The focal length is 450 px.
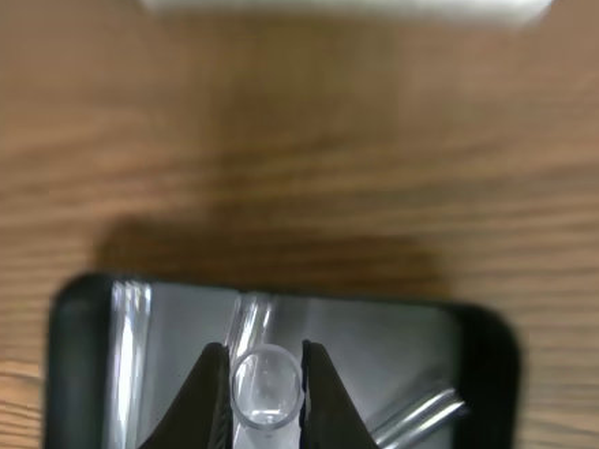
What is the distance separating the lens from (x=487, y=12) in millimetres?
216

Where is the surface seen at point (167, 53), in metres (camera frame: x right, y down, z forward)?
(-0.066, -0.085, 0.220)

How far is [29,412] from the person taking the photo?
0.217 meters

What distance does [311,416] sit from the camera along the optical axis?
2.74 inches

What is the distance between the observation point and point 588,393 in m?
0.211

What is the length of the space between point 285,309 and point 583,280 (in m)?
0.137

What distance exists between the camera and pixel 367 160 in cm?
21.6

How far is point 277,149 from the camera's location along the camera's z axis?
0.217m

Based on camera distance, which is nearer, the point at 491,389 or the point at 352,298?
the point at 491,389

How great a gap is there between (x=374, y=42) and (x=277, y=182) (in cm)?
8.1

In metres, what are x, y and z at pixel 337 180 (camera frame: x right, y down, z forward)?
(0.018, -0.021, 0.216)

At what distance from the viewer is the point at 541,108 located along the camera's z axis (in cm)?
21.5

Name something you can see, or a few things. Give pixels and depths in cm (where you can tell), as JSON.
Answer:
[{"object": "tray", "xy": [77, 380], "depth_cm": 19.0}, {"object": "clear test tube", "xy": [266, 389]}]

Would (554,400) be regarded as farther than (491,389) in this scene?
Yes

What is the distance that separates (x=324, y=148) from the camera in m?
0.216

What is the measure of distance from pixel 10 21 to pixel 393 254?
229 millimetres

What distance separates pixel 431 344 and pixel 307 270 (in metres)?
0.067

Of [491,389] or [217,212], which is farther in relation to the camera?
[217,212]
